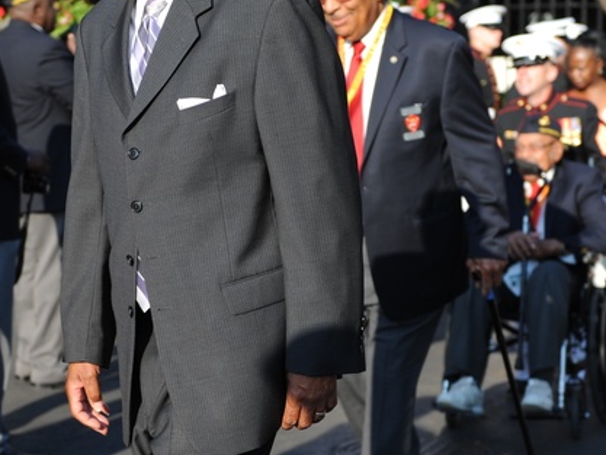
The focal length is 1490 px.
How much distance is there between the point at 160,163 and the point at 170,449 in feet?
2.10

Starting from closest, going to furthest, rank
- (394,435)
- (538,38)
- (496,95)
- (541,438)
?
(394,435) → (541,438) → (538,38) → (496,95)

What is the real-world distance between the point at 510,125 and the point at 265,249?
6.10 metres

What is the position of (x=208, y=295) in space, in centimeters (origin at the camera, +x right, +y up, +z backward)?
(-21, -15, -326)

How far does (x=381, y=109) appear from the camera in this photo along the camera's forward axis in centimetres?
544

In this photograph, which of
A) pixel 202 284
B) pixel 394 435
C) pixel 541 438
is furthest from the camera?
pixel 541 438

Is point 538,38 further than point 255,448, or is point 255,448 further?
point 538,38

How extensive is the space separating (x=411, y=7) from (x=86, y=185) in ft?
40.9

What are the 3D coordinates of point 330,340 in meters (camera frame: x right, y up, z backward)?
(0.06, -0.25, -3.24)

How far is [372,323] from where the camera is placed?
5.44m

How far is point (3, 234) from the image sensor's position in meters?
6.73

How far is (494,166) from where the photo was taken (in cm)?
559

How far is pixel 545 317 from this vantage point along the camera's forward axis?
763cm

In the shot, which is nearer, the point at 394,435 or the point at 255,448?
the point at 255,448

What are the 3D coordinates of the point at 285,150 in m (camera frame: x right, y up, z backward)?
(-0.04, 0.17, -3.25)

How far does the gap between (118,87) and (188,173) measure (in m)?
0.30

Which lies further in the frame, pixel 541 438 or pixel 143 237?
pixel 541 438

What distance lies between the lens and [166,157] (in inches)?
129

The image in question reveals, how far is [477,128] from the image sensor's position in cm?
559

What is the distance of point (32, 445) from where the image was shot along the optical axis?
276 inches

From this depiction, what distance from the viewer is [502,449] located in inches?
283

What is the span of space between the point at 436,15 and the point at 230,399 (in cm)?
1342

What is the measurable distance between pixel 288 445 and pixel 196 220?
13.1 feet
